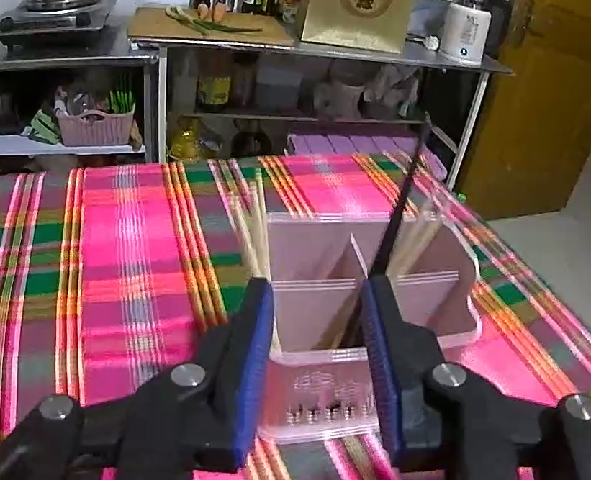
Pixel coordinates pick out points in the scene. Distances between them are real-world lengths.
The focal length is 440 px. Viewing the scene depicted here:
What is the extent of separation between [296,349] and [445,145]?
1425mm

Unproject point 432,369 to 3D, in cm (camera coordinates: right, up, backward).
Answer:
(2.7, -2.6, -8.3)

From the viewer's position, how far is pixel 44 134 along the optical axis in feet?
3.513

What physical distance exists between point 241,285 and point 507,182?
5.255 feet

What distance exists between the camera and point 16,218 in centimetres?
44.6

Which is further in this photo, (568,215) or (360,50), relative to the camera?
(568,215)

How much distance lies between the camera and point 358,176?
629mm

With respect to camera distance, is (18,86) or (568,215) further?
(568,215)

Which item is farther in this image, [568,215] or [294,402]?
[568,215]

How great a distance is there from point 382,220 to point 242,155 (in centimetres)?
136.7

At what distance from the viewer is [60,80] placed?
42.33 inches

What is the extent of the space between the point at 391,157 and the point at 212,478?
0.551 metres

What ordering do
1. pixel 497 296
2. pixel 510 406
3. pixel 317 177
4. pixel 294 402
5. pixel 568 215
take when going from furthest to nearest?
pixel 568 215
pixel 317 177
pixel 497 296
pixel 294 402
pixel 510 406

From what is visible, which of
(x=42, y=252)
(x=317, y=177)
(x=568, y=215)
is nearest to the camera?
(x=42, y=252)

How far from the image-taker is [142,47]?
0.994 m

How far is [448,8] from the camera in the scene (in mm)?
1180

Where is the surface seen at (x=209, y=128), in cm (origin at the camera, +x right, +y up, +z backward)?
(-31.5, 40.0, -155.7)

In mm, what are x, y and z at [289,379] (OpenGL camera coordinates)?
(-4, -85, -261)

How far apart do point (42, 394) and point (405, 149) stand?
58.07 inches

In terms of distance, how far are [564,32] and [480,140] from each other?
55.5cm

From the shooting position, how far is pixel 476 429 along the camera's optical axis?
6.6 cm

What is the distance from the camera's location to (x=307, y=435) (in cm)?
31.5

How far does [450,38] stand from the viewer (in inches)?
47.22
